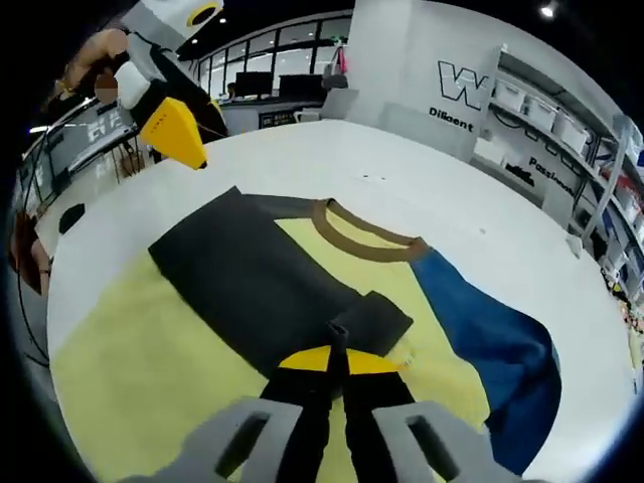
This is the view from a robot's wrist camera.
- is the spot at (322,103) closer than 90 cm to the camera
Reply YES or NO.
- NO
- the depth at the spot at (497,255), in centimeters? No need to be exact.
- 25 cm
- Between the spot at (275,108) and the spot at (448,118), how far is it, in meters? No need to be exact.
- 1.86 m
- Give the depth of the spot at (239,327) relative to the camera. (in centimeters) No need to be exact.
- 13 cm
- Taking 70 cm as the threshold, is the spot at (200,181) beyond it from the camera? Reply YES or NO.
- NO
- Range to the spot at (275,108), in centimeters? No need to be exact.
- 171 cm
